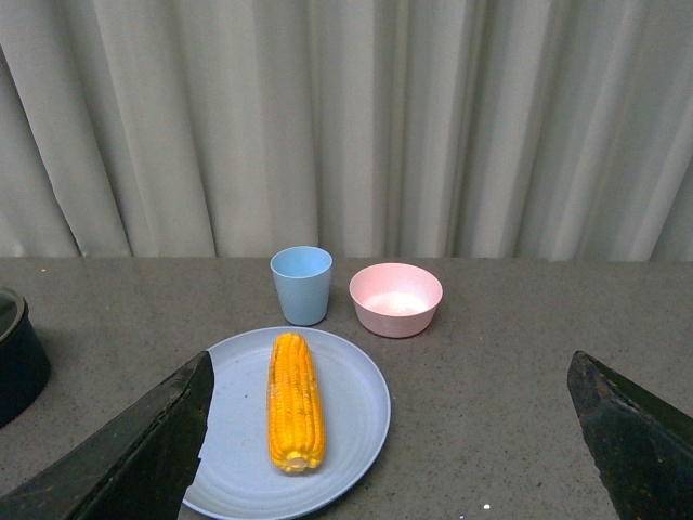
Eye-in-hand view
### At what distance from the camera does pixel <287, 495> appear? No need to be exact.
36 centimetres

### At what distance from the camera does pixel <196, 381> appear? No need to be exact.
9 centimetres

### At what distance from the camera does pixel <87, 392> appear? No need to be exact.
47 centimetres

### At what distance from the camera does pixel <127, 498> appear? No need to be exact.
7 centimetres

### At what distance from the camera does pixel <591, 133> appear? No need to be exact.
61 centimetres

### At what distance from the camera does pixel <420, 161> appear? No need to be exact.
66 centimetres

